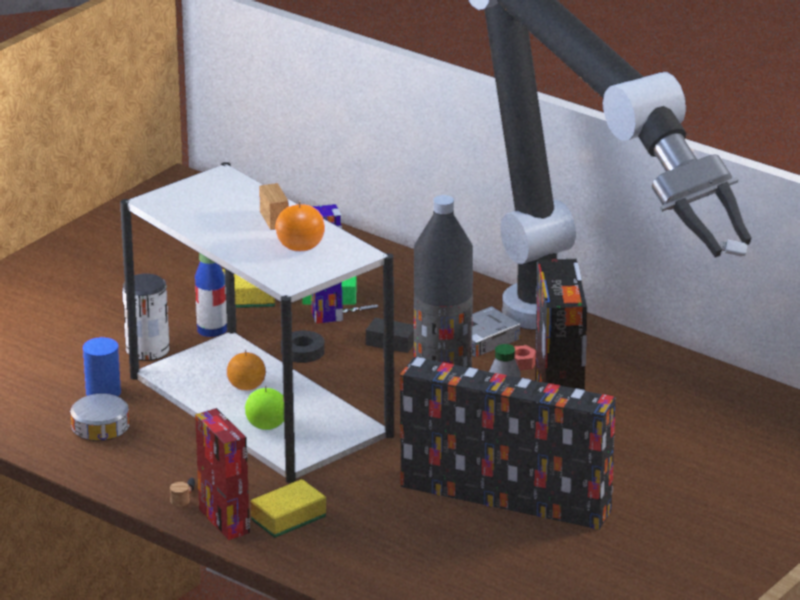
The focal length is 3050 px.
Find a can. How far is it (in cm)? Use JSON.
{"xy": [150, 316], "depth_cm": 465.6}
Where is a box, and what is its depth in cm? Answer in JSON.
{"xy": [560, 324], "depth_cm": 442.0}
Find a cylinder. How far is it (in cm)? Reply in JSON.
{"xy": [179, 494], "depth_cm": 433.2}
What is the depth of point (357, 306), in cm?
484.3
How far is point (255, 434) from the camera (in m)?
4.490
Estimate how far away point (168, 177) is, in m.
5.236
